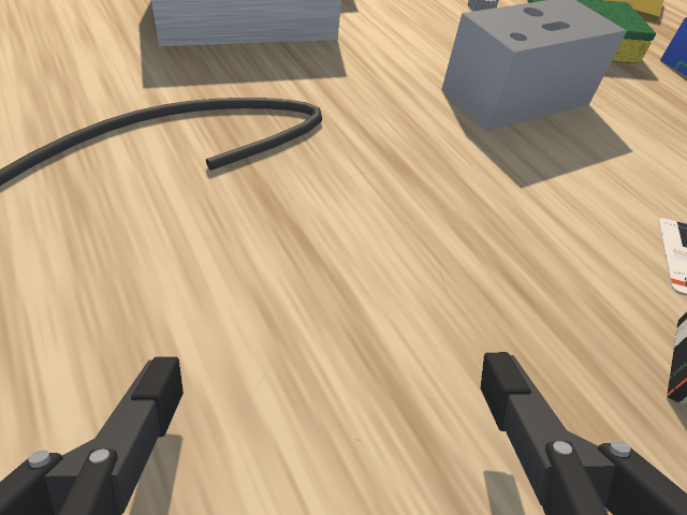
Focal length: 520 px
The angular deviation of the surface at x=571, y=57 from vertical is 0°.
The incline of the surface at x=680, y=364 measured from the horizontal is 90°.
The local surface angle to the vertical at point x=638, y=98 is 90°.
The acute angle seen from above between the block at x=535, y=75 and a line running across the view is 28°.
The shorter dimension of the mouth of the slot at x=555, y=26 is 1cm.
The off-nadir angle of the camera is 42°.
